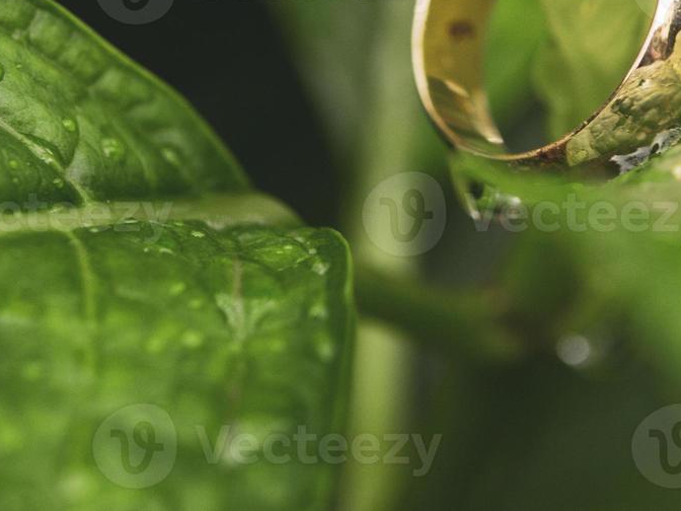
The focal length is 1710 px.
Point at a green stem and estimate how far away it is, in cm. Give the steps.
Location: (443, 316)
Edges: (356, 285), (533, 348)
Span in the image = sqrt((533 - 356)^2 + (348 - 285)^2) = 188 px
Physical span: about 1.3 cm
Depth = focal length * physical span / span in the image = 1710 * 1.3 / 188 = 11.8 cm
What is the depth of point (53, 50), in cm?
10.1
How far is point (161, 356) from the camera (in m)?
0.09
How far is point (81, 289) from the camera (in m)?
0.09
